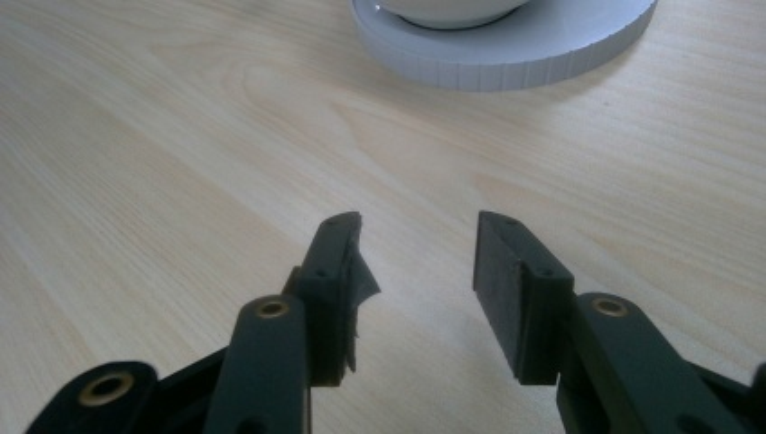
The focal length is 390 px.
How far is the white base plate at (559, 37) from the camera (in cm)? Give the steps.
True span ≈ 12.8 cm
Edge pixels: (365, 46), (627, 46)
Span in the image = 627 - 365 = 262 px
Depth = focal length * true span / span in the image = 390 * 12.8 / 262 = 19.1 cm
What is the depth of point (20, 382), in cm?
14.7
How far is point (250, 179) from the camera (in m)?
0.183
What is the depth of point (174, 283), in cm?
15.9
